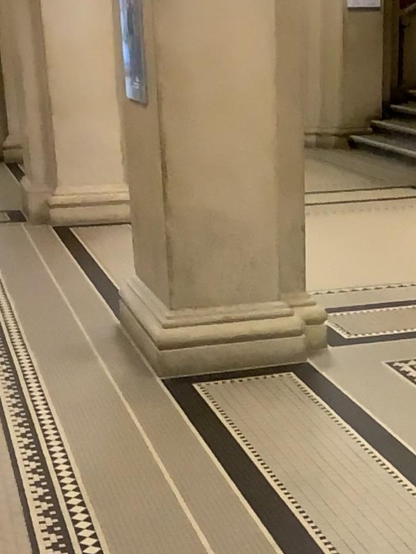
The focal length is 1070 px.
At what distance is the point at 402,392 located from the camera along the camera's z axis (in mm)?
4451

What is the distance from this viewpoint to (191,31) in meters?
4.73

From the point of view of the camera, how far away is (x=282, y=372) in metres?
4.77

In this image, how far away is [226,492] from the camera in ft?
11.9

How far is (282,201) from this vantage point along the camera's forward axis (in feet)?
16.5

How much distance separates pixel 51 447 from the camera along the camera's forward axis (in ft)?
13.3

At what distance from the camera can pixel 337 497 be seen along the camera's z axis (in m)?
3.55

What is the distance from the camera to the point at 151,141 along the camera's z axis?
192 inches

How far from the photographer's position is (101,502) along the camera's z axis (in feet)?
11.8
